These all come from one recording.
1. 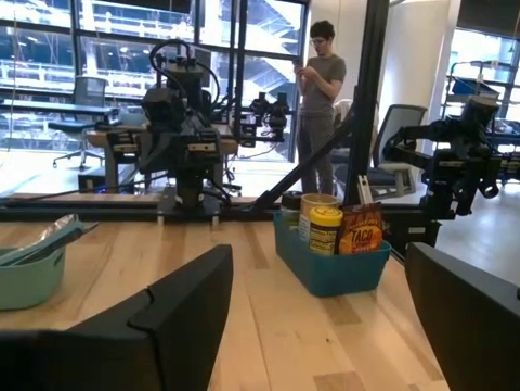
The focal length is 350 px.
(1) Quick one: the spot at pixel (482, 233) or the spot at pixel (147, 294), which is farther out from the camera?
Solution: the spot at pixel (482, 233)
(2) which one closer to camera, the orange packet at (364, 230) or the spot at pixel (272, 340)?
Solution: the spot at pixel (272, 340)
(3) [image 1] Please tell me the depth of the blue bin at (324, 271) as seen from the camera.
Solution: around 46.0 centimetres
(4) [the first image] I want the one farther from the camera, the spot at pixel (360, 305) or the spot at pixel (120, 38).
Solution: the spot at pixel (120, 38)
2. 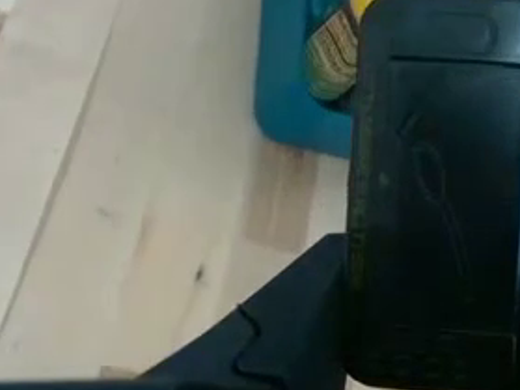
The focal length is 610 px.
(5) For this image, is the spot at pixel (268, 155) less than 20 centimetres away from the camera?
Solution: no
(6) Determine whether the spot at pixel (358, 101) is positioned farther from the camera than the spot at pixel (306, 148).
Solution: no
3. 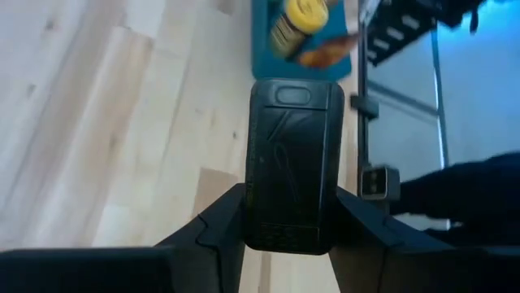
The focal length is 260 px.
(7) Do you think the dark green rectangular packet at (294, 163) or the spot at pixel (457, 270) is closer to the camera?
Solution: the spot at pixel (457, 270)
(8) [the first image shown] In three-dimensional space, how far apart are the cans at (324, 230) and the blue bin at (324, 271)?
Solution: around 5.5 centimetres
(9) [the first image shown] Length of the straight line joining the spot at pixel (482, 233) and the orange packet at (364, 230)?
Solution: around 317.8 centimetres
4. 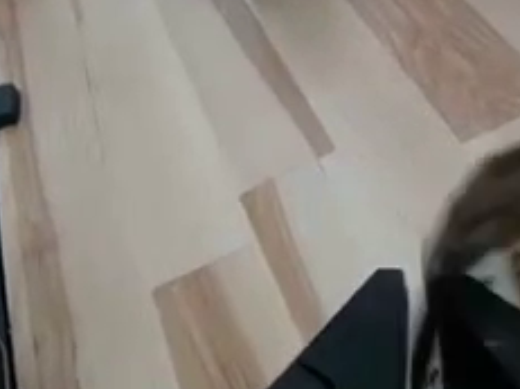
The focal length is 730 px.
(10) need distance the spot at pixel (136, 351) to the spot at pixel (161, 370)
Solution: around 1.3 centimetres
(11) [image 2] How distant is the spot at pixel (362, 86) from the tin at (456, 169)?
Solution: around 1.8 centimetres
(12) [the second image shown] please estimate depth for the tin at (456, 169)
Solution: around 8.1 centimetres
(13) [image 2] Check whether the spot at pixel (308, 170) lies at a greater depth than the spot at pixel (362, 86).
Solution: yes
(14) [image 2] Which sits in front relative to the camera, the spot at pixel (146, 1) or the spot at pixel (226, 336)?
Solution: the spot at pixel (226, 336)
